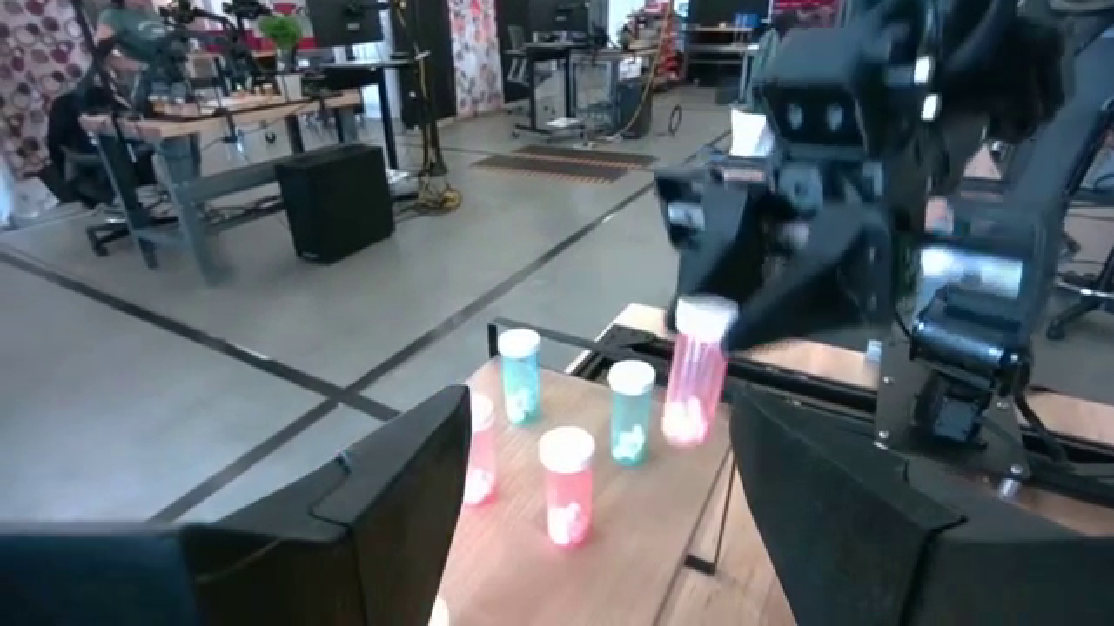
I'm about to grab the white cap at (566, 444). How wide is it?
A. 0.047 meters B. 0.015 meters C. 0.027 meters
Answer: C
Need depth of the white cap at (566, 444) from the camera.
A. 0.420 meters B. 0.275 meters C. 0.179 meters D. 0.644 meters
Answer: B
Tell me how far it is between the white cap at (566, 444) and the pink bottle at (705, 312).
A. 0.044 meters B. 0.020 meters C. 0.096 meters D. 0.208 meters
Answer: C
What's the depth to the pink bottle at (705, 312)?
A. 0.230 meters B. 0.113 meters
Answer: A
